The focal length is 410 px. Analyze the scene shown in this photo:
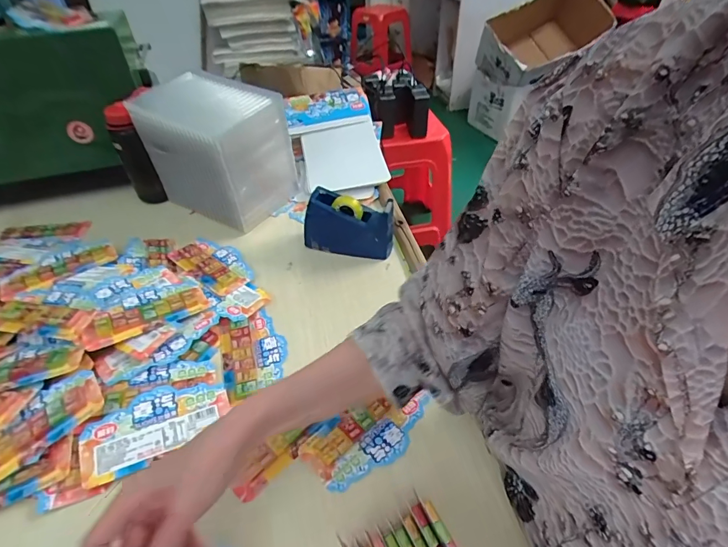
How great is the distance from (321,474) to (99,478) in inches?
8.47

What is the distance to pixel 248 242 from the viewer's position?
26.55 inches

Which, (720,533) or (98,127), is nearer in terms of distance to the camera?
(720,533)

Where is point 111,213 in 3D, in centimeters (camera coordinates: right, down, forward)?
(-46.5, -11.0, 75.7)

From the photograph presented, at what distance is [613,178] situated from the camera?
215mm

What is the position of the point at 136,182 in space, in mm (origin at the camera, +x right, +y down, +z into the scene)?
(-414, -165, 750)

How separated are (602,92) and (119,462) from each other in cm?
50.6

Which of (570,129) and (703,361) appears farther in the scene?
(570,129)

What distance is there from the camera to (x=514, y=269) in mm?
295

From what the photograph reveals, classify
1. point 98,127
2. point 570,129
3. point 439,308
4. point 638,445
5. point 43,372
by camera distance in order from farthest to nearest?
point 98,127 > point 43,372 > point 439,308 > point 570,129 > point 638,445

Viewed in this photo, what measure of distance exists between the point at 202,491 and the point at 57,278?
1.395ft

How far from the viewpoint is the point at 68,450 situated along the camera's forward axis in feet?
1.369

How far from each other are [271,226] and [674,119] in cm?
59.6

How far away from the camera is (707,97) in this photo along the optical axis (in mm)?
179

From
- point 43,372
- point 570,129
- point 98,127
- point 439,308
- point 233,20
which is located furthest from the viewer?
point 233,20

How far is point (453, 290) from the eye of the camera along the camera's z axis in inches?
13.21

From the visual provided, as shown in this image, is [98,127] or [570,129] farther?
[98,127]

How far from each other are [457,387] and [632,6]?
271.9cm

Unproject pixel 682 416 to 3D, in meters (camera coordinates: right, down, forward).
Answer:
(0.129, 0.058, 0.167)

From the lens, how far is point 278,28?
6.220 feet

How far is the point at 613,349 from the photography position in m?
0.214

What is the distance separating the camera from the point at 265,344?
1.736 feet

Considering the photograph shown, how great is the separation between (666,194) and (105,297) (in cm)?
59.6
